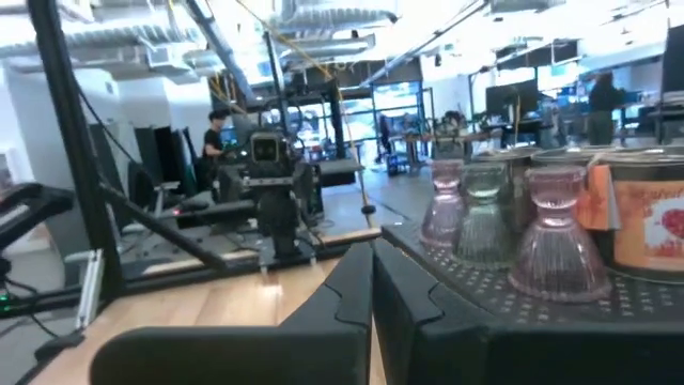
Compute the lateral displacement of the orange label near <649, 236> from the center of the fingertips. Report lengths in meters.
0.212 m right

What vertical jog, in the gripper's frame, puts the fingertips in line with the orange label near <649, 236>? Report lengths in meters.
0.059 m down

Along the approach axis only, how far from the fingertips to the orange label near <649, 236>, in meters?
0.125 m

